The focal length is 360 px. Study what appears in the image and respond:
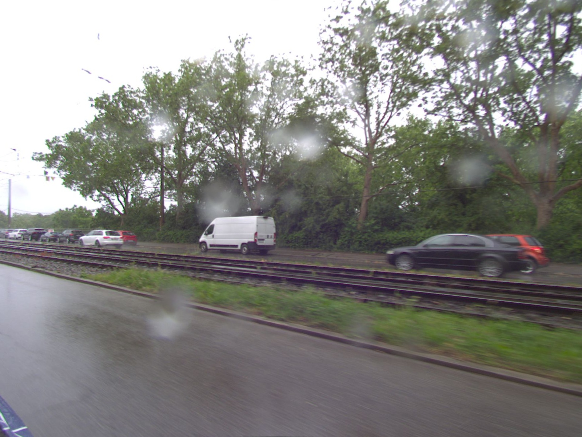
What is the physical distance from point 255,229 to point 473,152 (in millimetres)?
13804

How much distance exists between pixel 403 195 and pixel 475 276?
14.5 meters

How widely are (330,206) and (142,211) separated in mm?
27336

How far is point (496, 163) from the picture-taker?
2436cm

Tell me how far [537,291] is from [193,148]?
115 ft

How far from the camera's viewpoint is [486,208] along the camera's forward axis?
21.8m

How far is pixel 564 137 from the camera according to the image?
21396 mm

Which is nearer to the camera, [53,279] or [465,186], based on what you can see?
[53,279]

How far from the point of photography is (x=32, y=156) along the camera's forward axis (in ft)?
142

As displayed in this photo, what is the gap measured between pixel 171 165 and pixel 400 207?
87.6 feet

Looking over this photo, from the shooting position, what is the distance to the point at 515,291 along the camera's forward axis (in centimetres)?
780

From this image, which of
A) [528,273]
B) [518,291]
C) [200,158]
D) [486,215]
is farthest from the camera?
[200,158]

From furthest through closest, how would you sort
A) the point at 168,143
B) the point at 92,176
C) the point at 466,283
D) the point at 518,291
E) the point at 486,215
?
the point at 92,176 → the point at 168,143 → the point at 486,215 → the point at 466,283 → the point at 518,291

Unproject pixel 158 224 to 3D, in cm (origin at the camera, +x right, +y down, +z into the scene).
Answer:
(-1578, 66, 4249)

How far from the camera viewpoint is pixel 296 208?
28.5 m

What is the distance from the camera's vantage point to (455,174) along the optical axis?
22.7m

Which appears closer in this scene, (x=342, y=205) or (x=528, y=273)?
(x=528, y=273)

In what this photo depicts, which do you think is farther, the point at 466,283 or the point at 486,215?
the point at 486,215

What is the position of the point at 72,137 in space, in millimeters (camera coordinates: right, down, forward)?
(-25480, -9230, 41361)

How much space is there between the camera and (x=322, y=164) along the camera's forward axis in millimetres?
41177

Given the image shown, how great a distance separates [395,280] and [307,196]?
19919 mm

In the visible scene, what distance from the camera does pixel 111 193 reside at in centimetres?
4356

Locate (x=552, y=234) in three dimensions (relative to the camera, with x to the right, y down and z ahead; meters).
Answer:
(13.16, 0.78, 18.78)
